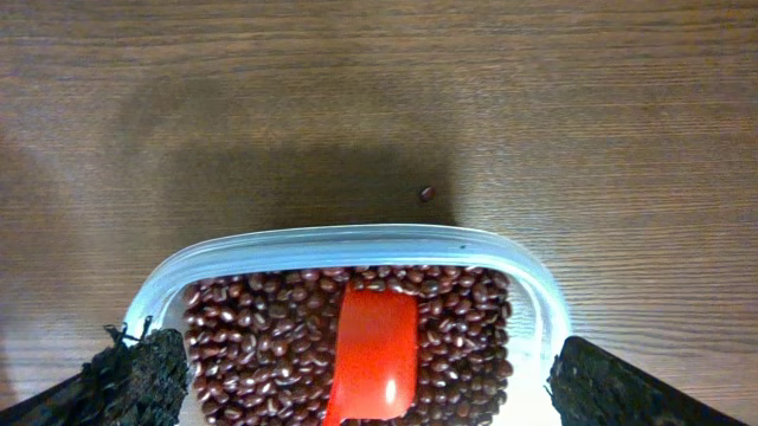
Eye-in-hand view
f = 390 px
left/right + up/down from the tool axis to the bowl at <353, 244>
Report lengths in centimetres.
0.7 cm to the left and 0.9 cm up, then it's aligned.
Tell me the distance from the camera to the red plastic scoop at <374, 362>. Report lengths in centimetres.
14.4 cm.
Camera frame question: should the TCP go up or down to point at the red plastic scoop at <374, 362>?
Down, as the camera sees it.
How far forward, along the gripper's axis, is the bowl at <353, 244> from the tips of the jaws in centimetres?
Something like 3.9 cm.
